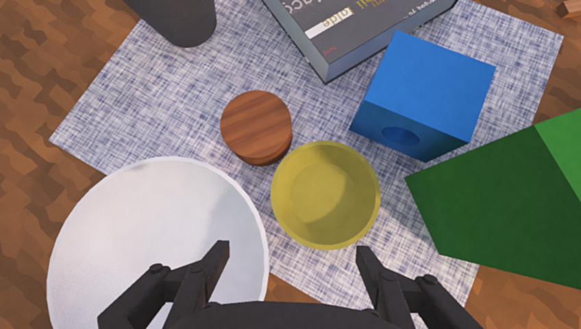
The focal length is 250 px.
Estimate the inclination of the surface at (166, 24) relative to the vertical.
9°
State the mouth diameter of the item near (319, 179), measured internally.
8 centimeters
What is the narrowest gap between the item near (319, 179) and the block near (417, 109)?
2 centimeters
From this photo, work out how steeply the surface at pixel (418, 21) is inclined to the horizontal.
90°
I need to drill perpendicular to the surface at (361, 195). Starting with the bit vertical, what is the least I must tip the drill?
54°
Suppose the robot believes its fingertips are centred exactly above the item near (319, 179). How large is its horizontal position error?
4 centimeters
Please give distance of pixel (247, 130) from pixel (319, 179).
7 centimeters
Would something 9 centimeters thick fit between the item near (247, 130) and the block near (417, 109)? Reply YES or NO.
NO
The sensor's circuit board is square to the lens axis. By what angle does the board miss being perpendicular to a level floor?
77°
